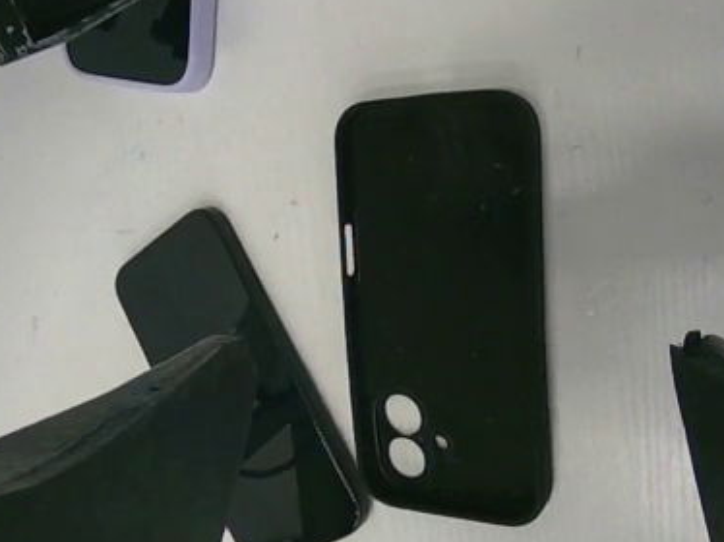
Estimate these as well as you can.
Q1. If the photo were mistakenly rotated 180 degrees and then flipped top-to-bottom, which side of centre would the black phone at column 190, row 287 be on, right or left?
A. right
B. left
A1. A

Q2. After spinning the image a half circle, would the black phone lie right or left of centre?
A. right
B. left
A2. A

